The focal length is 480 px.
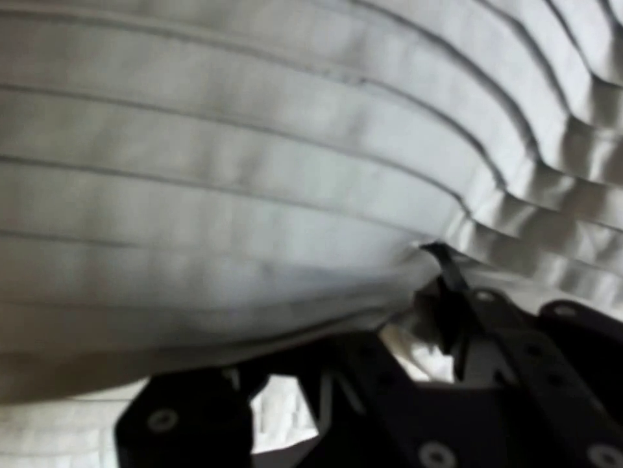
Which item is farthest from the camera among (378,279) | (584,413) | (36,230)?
(378,279)

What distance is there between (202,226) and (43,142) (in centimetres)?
3.6

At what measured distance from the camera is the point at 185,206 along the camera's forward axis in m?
0.104

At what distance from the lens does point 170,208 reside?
104 mm

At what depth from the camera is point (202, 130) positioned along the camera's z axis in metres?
0.104

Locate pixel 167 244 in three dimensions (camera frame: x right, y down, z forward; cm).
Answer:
(-3.2, 0.2, 10.5)

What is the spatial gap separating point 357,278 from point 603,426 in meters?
0.066

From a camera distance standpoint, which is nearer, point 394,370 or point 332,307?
point 394,370

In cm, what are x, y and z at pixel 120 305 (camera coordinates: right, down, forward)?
(-4.3, 1.6, 10.6)

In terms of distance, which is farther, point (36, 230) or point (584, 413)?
point (36, 230)

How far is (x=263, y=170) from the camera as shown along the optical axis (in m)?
0.108

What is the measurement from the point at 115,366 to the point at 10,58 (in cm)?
7.1

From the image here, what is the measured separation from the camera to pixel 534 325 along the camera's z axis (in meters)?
0.122

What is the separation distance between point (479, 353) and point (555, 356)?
23 mm

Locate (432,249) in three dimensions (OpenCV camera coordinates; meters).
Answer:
(0.041, 0.005, 0.161)

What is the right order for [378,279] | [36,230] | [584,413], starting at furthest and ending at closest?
[378,279]
[36,230]
[584,413]

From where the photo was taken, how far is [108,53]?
98 mm

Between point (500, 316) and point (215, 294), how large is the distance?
0.231 ft

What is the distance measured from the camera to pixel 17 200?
99mm

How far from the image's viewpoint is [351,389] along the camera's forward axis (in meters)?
0.092

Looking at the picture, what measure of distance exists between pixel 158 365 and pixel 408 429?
66 millimetres

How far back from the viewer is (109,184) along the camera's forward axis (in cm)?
10.0
